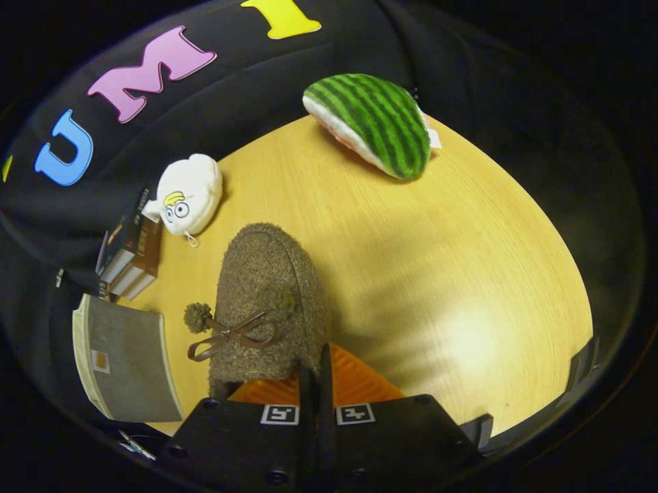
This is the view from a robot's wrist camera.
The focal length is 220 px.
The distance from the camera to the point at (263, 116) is 56.1 centimetres.
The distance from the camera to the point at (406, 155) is 25.3 centimetres.
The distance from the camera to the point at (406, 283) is 22.9 centimetres.
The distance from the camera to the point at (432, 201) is 25.8 centimetres.
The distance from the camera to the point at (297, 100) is 55.0 centimetres.
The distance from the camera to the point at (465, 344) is 17.6 centimetres.
